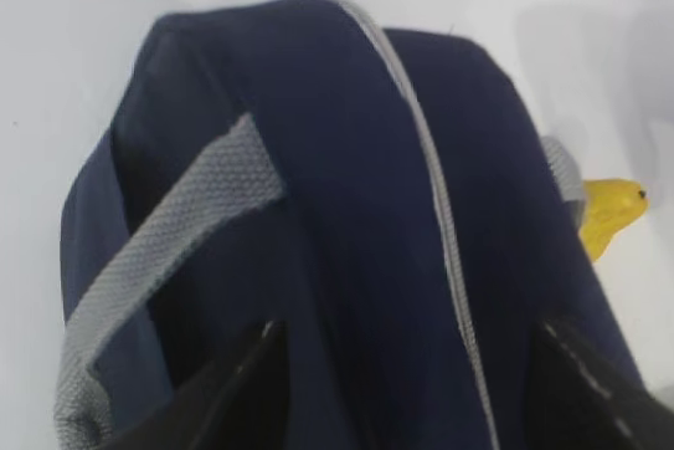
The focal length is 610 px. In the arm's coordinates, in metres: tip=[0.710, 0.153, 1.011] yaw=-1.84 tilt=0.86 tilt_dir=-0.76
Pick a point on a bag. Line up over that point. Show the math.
Bag: at (250, 351)
Going straight down, the gripper lands at: (203, 410)
Offset right in the image ≈ -0.035 m (measured in the arm's xy plane; from this camera angle, the point appears right of the landing spot)
Offset up in the image ≈ 0.003 m
Image right, in the arm's axes = (cos(yaw), sin(yaw)) = (cos(-1.84), sin(-1.84)) = (-0.266, -0.964)
Image up, in the arm's axes = (-sin(yaw), cos(yaw)) = (0.964, -0.266)
Move = offset right * image right + offset up * image up = -0.035 * (-0.266, -0.964) + 0.003 * (0.964, -0.266) = (0.012, 0.033) m
Goal = tip + move = (0.710, 0.153) + (0.012, 0.033) = (0.722, 0.186) m
Distance to move = sqrt(0.012^2 + 0.033^2) = 0.035 m
Lined up before the move (within 0.02 m)? 0.035 >= 0.02, so no
